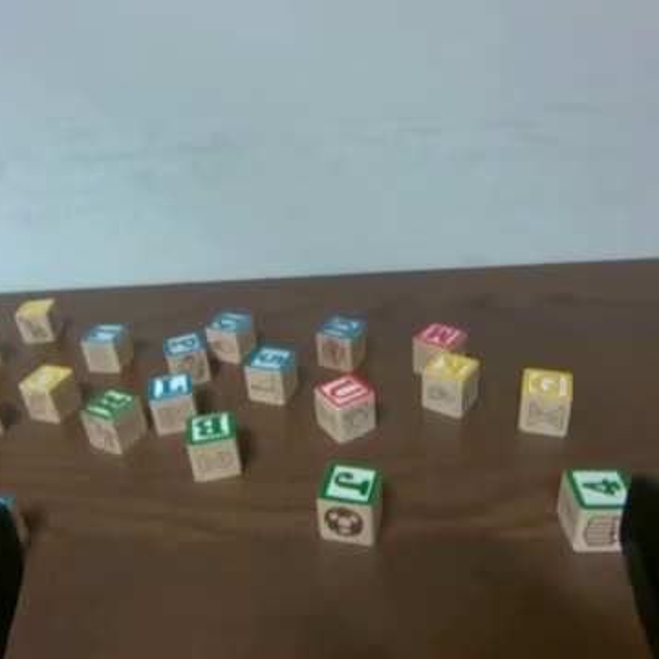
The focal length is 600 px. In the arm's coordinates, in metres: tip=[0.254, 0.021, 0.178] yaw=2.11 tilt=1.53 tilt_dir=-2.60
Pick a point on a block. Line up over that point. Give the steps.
Block: at (348, 495)
Where the gripper would land: below the image
Offset right in the image ≈ 0.010 m
Offset up in the image ≈ 0.173 m
Image right, in the arm's axes = (cos(yaw), sin(yaw)) = (cos(2.11), sin(2.11)) = (-0.513, 0.858)
Image up, in the arm's axes = (-sin(yaw), cos(yaw)) = (-0.858, -0.513)
Move = offset right × image right + offset up × image up = 0.010 × (-0.513, 0.858) + 0.173 × (-0.858, -0.513) = (-0.154, -0.080) m
Goal = tip + move = (0.254, 0.021) + (-0.154, -0.080) = (0.100, -0.059) m
Length of the move = √((-0.154)² + (-0.080)²) = 0.174 m
Already lined up (within 0.02 m)? 0.174 ≥ 0.02, so no
